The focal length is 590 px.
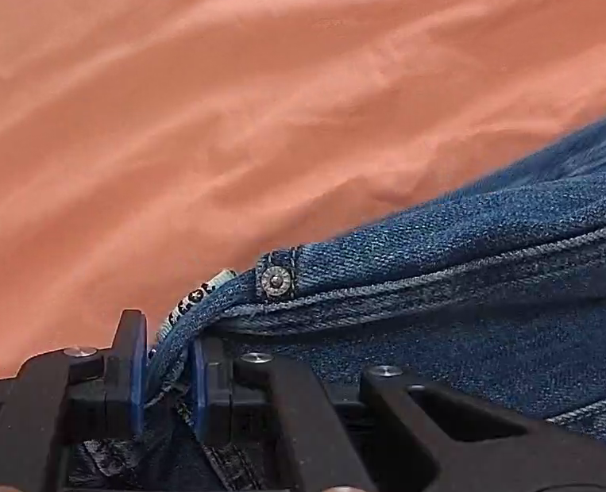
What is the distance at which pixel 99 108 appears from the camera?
30.4 centimetres

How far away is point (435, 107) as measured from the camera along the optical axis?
10.52 inches

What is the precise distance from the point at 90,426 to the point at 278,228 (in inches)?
6.63

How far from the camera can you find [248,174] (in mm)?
268

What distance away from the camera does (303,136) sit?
0.271 m

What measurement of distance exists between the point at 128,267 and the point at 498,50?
210mm

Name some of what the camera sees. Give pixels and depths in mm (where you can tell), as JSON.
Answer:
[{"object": "orange bed sheet", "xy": [250, 15], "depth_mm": 312}, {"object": "white printed label", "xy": [202, 293]}, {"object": "metal rivet", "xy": [278, 280]}, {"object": "jeans", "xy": [568, 293]}]

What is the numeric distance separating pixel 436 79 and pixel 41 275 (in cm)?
21.5

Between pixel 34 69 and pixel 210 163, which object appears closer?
pixel 210 163

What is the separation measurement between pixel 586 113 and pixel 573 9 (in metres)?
0.068

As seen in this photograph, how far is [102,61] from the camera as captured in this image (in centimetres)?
31.8

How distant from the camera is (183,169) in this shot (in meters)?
0.276

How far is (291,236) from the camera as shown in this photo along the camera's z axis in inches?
9.89

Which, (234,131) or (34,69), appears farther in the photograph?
(34,69)

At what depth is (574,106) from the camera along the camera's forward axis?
0.254m

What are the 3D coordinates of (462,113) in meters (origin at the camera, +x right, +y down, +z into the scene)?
(0.077, -0.060, 0.264)

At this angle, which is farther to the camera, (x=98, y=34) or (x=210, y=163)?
(x=98, y=34)

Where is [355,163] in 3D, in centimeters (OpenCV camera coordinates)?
(2.4, -3.7, 26.2)
